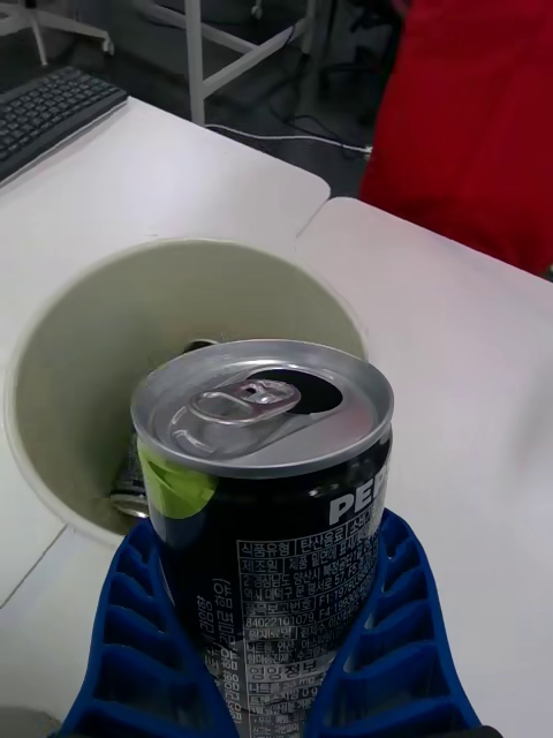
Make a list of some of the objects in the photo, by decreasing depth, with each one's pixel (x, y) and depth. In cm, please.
1. white cable: [366, 150], 205.3 cm
2. black keyboard: [36, 117], 69.2 cm
3. red chair: [463, 142], 61.9 cm
4. beige trash bin: [72, 378], 30.6 cm

